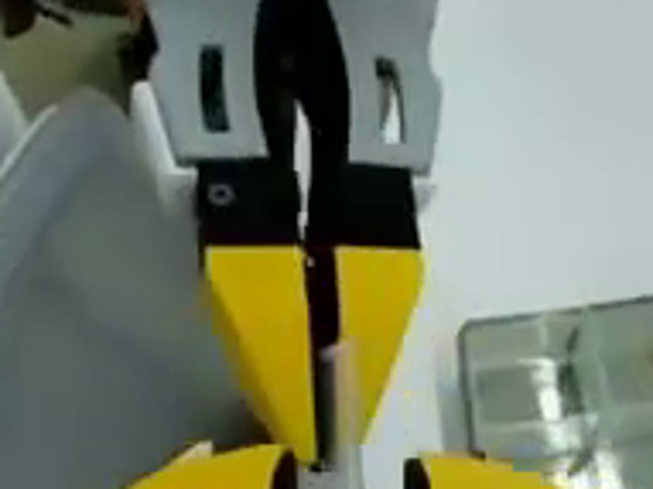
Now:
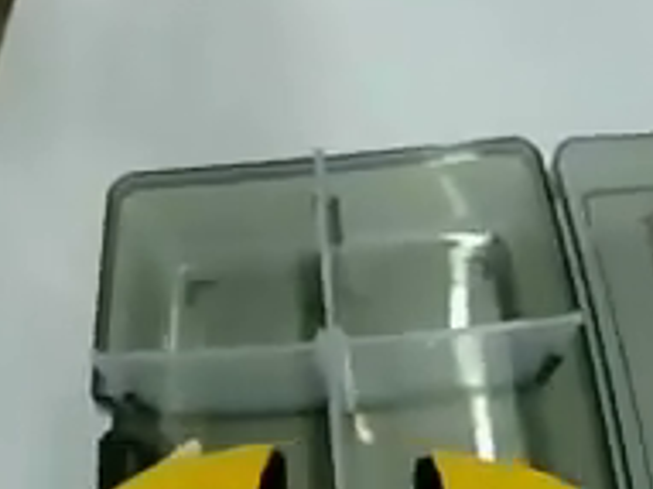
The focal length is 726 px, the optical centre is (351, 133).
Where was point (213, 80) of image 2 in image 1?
[467, 243]
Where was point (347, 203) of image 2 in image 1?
[588, 331]
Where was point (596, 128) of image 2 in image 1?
out of view
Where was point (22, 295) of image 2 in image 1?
hidden
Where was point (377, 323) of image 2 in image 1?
[600, 402]
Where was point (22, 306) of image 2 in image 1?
hidden
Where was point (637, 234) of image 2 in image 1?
out of view
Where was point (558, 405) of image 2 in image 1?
out of view
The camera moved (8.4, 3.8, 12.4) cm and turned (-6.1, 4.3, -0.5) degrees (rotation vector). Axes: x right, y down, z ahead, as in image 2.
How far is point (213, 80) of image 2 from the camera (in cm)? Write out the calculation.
Match in image 1: (467, 243)
Lens distortion: small
Without the rotation = (467, 243) rotated by (6.1, -4.3, 0.5) degrees = (410, 165)
Parallax in x = 410 − 213 = 197 px
Pixels from centre = 410 − 351 = 59 px
Depth = (focal length × move right − pixels from centre × move ahead) ÷ parallax = (726 × 8.4 − 59 × 12.4) ÷ 197 = (6098.4 − 731.6) ÷ 197 = 5366.8 ÷ 197 = 27.2 cm
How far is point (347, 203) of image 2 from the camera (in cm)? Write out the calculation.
Match in image 1: (588, 331)
Lens distortion: too large to triangulate
Estimated depth ≈ 19.9 cm
